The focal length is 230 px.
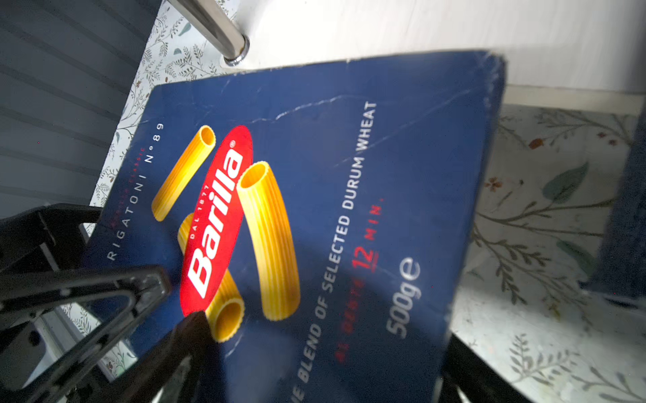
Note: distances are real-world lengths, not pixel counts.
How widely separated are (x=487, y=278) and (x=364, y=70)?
0.159m

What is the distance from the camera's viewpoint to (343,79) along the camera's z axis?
0.292 ft

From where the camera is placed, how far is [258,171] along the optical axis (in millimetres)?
99

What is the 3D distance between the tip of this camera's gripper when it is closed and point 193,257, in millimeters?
61

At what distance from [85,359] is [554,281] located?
0.822 feet

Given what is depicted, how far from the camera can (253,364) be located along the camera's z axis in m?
0.078

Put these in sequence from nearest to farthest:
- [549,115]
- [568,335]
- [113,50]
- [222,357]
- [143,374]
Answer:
[143,374], [222,357], [568,335], [549,115], [113,50]

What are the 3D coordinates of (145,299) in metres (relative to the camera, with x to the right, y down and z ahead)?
(-0.074, 0.043, 0.101)

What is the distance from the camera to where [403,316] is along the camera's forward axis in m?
0.061

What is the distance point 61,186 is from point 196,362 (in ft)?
1.792

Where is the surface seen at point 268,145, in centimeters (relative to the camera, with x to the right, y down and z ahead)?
(-1.9, -2.1, 10.0)

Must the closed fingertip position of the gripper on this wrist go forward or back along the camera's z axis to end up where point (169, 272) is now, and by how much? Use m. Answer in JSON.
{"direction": "forward", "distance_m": 0.021}

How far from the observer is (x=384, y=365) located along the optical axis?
0.061 m

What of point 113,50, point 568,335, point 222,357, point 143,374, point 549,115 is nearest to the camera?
point 143,374

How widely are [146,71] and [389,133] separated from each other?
51.1 centimetres

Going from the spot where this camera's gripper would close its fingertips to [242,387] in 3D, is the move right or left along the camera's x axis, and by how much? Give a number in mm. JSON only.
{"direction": "left", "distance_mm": 22}

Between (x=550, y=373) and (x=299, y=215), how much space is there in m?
0.185

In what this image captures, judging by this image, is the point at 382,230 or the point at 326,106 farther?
the point at 326,106

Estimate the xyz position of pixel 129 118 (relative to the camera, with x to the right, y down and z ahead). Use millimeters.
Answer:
(-331, -134, 410)

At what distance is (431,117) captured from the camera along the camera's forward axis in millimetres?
69

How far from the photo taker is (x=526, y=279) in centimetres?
14.9

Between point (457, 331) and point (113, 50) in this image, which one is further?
point (113, 50)

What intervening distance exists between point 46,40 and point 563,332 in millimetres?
705

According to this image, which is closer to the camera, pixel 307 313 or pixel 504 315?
pixel 307 313

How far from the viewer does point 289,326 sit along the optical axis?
0.075 metres

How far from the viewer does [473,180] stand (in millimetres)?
62

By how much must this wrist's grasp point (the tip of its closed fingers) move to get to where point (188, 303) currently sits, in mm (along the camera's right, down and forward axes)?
(-54, -5, 8)
